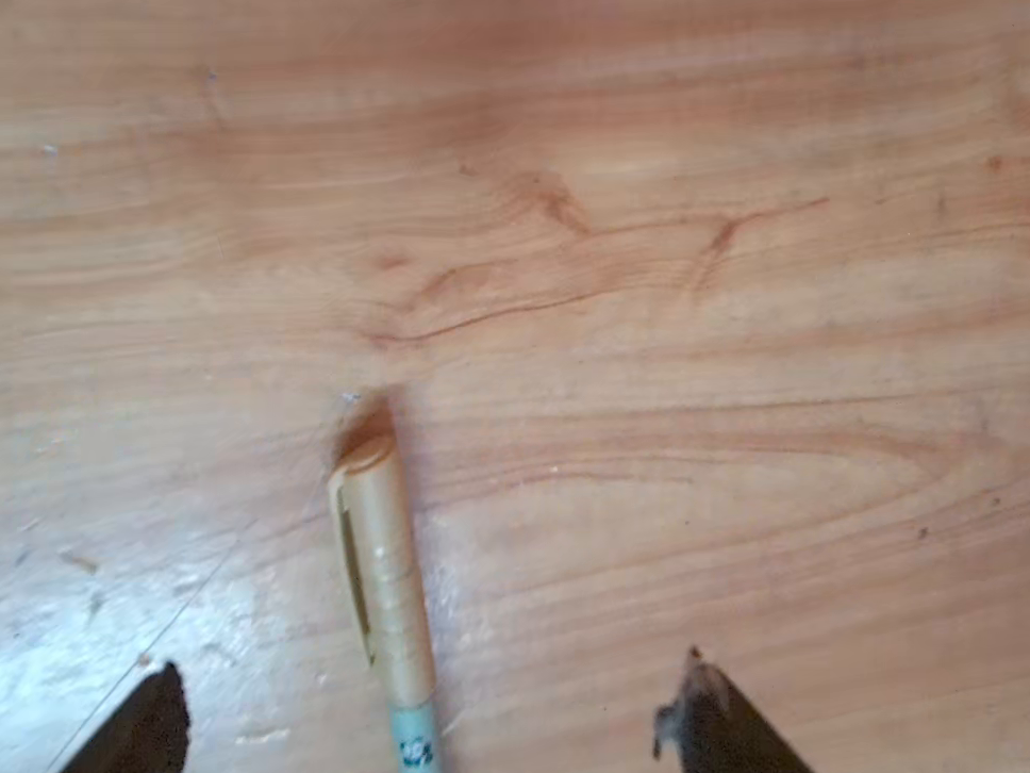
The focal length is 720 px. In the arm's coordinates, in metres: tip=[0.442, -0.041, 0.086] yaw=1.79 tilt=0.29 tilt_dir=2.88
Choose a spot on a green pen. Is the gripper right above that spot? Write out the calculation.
Green pen: at (366, 489)
Where the gripper would land: (387, 500)
Gap right in the image ~ -0.004 m
Gap up in the image ~ 0.002 m
Image right, in the arm's axes = (cos(yaw), sin(yaw)) = (cos(1.79), sin(1.79)) = (-0.217, 0.976)
Image up, in the arm's axes = (-sin(yaw), cos(yaw)) = (-0.976, -0.217)
Move = gap right * image right + gap up * image up = -0.004 * (-0.217, 0.976) + 0.002 * (-0.976, -0.217) = (-0.001, -0.004) m
Target = tip + move = (0.442, -0.041) + (-0.001, -0.004) = (0.441, -0.045) m
Length of the move = sqrt((-0.001)**2 + (-0.004)**2) = 0.004 m
Lined up (within 0.02 m)? 0.004 < 0.02, so yes
